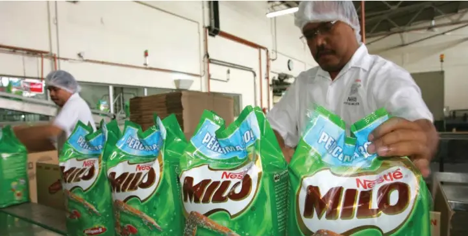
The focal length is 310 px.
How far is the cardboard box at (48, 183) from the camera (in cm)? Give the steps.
Edges: (49, 162), (51, 207)
Physical size ≈ 16.9 cm
Apparent size = √((51 - 49)² + (207 - 162)²) = 45 px
Distance from the camera = focal length · physical size / apparent size = 310 · 16.9 / 45 = 116.4 cm
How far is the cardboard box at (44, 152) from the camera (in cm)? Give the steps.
Edges: (17, 125), (35, 202)
Physical size ≈ 35.3 cm
Apparent size = √((35 - 17)² + (202 - 125)²) = 79 px
Distance from the camera = focal length · physical size / apparent size = 310 · 35.3 / 79 = 138.5 cm
